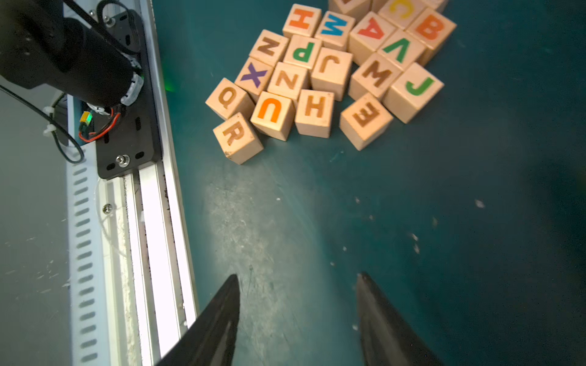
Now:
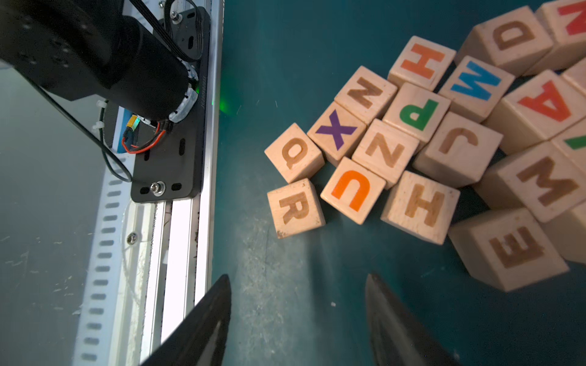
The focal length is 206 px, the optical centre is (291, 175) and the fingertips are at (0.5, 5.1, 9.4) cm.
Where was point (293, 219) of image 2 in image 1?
[234, 140]
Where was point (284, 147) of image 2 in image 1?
[220, 95]
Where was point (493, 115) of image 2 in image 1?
[349, 45]
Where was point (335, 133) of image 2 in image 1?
[254, 77]
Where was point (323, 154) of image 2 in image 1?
[248, 94]
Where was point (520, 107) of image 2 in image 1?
[359, 36]
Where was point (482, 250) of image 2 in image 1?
[349, 122]
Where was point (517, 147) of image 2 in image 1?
[363, 60]
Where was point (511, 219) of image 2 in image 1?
[362, 100]
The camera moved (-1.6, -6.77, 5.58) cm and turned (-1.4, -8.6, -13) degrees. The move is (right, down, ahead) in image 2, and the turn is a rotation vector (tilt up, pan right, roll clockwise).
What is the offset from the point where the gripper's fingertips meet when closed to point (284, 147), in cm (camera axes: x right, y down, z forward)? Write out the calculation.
Match in image 1: (220, 95)
Lens distortion: small, but non-square pixels can throw off triangulation
Depth by eye ≈ 14.7 cm
Right of the camera = (x - centre x) * depth / focal length = (284 - 291) * 14.7 / 206 = -0.5 cm
Down from the camera = (y - centre y) * depth / focal length = (147 - 175) * 14.7 / 206 = -2.0 cm
Offset = (right, down, depth) - fingertips = (-0.5, -2.0, 14.7) - (0.5, 5.1, 9.4) = (-1.0, -7.1, 5.3) cm
Is that point where the fingertips would close? no
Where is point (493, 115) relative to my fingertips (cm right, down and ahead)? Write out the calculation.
Match in image 1: (349, 45)
Lens distortion: small
With the camera's turn undone = (349, 45) rotated by (1.4, 8.6, 13) degrees = (417, 50)
Shift in x = 417 - 493 = -76 px
Pixels from centre = 417 - 291 = 126 px
Depth = (focal length * move right - pixels from centre * move ahead) / shift = (206 * (-1.6) - 126 * 5.58) / (-76) = (-329.6 - 703.08) / (-76) = -1032.68 / (-76) = 13.6 cm
Right of the camera ≈ 13.4 cm
Down from the camera ≈ -3.7 cm
Offset = (right, down, depth) - fingertips = (13.4, -3.7, 13.6) - (0.5, 5.1, 9.4) = (12.9, -8.8, 4.2) cm
Is that point where the fingertips would close? no
